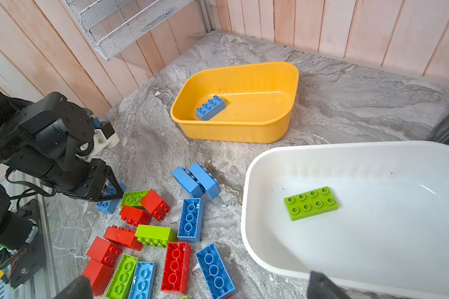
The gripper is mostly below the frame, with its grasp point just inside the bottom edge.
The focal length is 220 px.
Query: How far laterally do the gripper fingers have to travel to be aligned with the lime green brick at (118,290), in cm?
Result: Something like 11.8 centimeters left.
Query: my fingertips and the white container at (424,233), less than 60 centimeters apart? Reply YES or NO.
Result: YES.
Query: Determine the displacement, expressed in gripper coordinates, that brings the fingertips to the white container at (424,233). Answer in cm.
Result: The gripper should go 27.2 centimeters right, 9.9 centimeters down and 13.1 centimeters forward.
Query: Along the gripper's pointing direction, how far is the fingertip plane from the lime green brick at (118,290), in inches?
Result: About 6.3 inches, forward only.
